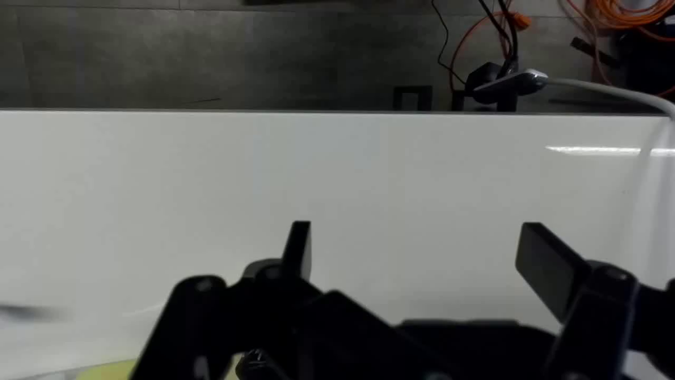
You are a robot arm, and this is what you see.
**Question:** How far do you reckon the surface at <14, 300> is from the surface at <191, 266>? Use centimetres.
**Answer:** about 18.8 cm

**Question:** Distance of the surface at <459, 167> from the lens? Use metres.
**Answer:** about 0.388 m

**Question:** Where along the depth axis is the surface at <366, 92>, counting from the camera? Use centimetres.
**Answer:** about 128.5 cm

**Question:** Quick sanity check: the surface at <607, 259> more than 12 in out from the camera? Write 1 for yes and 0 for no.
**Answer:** 1

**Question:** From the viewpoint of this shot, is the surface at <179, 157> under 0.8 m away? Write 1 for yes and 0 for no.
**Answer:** 1

